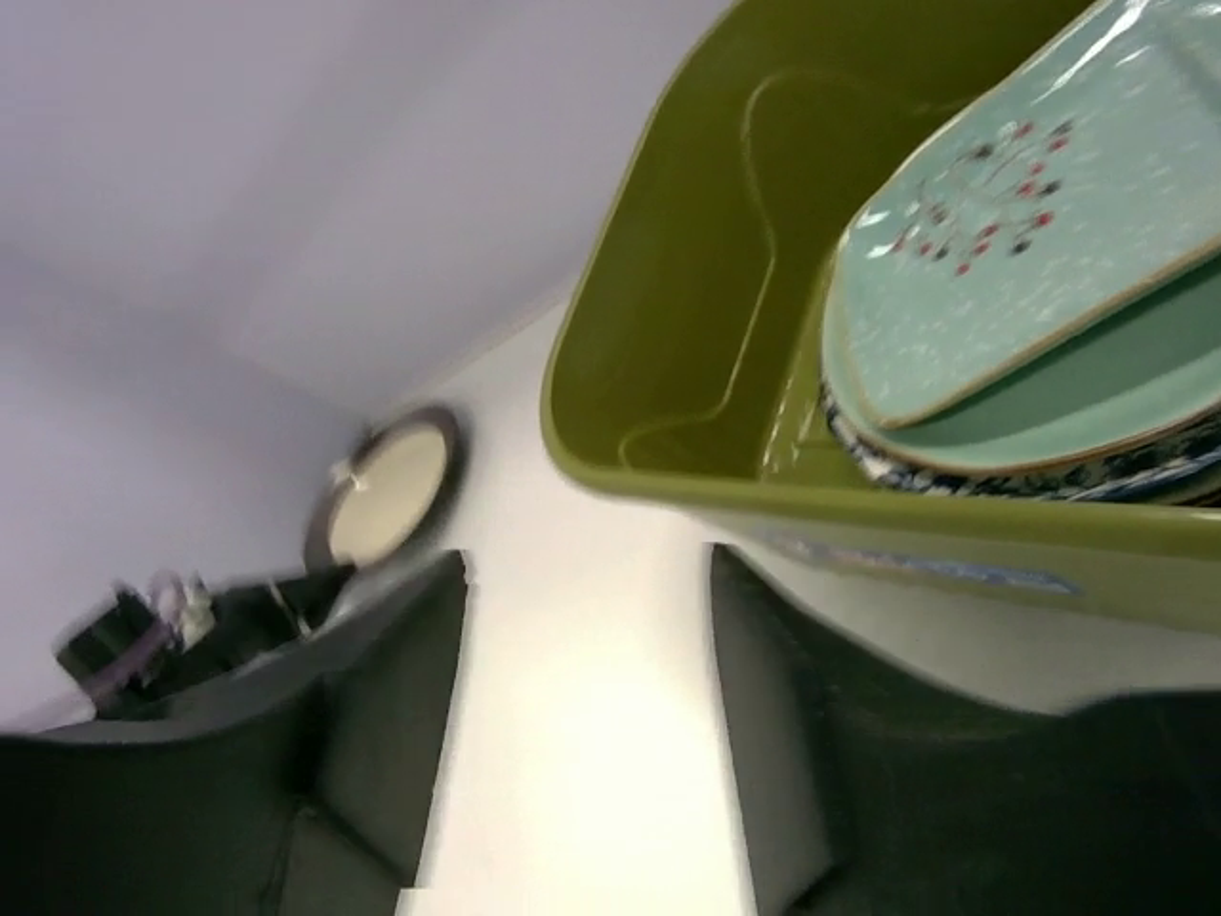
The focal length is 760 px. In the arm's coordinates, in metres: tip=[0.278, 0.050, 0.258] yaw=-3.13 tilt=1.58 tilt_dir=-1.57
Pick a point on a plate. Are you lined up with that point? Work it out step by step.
Plate: pixel (1065, 195)
Going straight down, the gripper lands at: (1049, 812)
Offset right in the image: about 0.110 m
Offset up in the image: about 0.171 m
Image right, in the arm's axes = (cos(yaw), sin(yaw)) = (cos(-3.13), sin(-3.13)) = (-1.000, -0.012)
Image up, in the arm's axes = (-sin(yaw), cos(yaw)) = (0.012, -1.000)
Move = offset right * image right + offset up * image up = 0.110 * (-1.000, -0.012) + 0.171 * (0.012, -1.000) = (-0.108, -0.172) m
Target = tip + move = (0.278, 0.050) + (-0.108, -0.172) = (0.170, -0.122) m
Distance to move = sqrt((-0.108)^2 + (-0.172)^2) = 0.203 m
Lined up (within 0.02 m)? 0.203 >= 0.02, so no
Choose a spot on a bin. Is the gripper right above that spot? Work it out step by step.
Bin: pixel (680, 386)
Going straight down, the gripper lands at: (1049, 812)
Offset right in the image: about -0.074 m
Offset up in the image: about 0.204 m
Image right, in the arm's axes = (cos(yaw), sin(yaw)) = (cos(-3.13), sin(-3.13)) = (-1.000, -0.012)
Image up, in the arm's axes = (-sin(yaw), cos(yaw)) = (0.012, -1.000)
Move = offset right * image right + offset up * image up = -0.074 * (-1.000, -0.012) + 0.204 * (0.012, -1.000) = (0.076, -0.203) m
Target = tip + move = (0.278, 0.050) + (0.076, -0.203) = (0.354, -0.153) m
Distance to move = sqrt(0.076^2 + (-0.203)^2) = 0.217 m
Lined up (within 0.02 m)? 0.217 >= 0.02, so no
